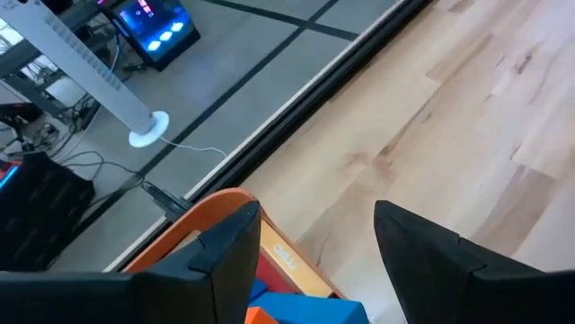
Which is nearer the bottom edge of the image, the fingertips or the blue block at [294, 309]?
The blue block at [294, 309].
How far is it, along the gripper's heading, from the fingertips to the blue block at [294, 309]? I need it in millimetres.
About 30 mm.
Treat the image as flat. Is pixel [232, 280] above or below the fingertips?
Below.
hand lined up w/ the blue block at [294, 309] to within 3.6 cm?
No.
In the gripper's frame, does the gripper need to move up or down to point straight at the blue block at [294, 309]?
Down.
